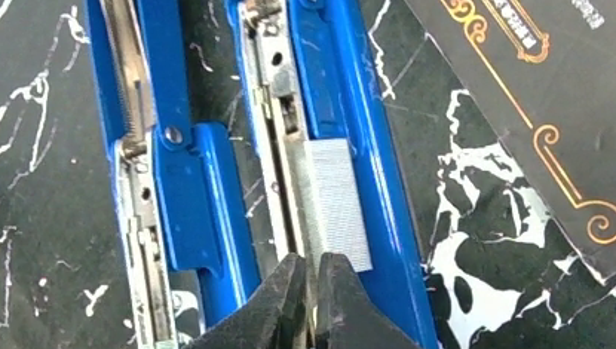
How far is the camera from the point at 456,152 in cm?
17.5

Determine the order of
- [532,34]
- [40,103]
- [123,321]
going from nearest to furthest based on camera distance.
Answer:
[532,34], [123,321], [40,103]

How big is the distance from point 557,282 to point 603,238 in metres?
0.020

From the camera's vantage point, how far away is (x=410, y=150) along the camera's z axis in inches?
7.16

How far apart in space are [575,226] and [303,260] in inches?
2.56

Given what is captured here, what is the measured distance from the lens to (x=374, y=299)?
16.7 cm

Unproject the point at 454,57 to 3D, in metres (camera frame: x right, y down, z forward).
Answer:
(0.038, -0.030, 0.165)

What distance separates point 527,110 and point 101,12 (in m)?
0.140

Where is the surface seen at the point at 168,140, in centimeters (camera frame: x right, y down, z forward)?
(-4.2, -1.0, 19.7)

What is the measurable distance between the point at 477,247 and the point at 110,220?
141mm

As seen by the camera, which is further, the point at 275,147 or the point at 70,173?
the point at 70,173

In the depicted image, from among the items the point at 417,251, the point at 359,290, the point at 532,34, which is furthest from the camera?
the point at 417,251

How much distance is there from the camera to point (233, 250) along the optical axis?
0.672 ft

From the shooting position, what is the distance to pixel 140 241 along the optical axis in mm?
198

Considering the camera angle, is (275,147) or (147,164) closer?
(275,147)

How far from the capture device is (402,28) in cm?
18.4

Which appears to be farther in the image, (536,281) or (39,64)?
(39,64)

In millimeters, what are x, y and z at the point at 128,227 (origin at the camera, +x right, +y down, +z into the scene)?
(-55, 17, 201)

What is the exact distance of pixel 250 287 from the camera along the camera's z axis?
0.668 ft

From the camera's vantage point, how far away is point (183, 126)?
0.675ft

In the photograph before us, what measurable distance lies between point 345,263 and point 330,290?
19mm

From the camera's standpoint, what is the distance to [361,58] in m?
0.184
